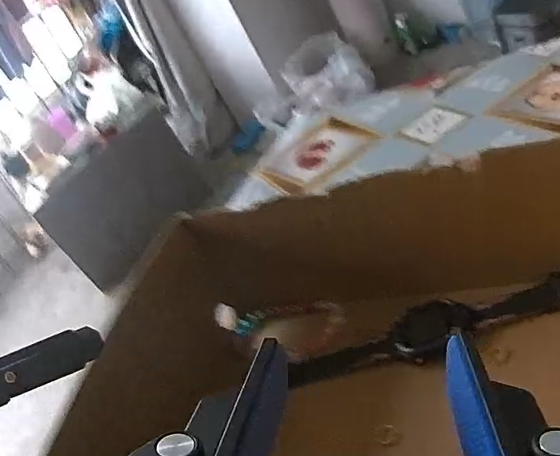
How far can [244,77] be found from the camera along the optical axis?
183.8cm

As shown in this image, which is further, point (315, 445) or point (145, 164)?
point (145, 164)

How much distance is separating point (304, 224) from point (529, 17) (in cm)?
135.1

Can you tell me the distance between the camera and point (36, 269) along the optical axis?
2.204m

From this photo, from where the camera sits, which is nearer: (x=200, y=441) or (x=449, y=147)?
(x=200, y=441)

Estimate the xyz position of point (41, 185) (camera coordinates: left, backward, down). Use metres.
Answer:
(0.799, -1.508, -0.138)

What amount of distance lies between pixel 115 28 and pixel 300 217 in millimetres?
1854

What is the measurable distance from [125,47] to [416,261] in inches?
74.23

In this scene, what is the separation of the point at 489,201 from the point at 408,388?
127 mm

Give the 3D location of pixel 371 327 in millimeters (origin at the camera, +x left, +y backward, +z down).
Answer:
(-64, -344, 71)

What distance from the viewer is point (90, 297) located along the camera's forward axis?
1.682m

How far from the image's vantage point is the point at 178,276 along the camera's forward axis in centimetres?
37.2

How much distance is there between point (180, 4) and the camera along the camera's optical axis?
171.2 centimetres

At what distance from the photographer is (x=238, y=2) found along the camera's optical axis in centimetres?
164.8

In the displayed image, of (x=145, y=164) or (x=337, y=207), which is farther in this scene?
(x=145, y=164)

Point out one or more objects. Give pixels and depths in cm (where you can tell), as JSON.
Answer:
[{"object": "black watch", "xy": [427, 326], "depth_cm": 30.3}, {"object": "small gold ring", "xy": [384, 435]}, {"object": "open cardboard box", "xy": [397, 232], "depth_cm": 31.2}, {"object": "coloured bead bracelet", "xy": [275, 318]}]

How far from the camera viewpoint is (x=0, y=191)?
90.37 inches

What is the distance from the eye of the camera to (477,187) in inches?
10.53
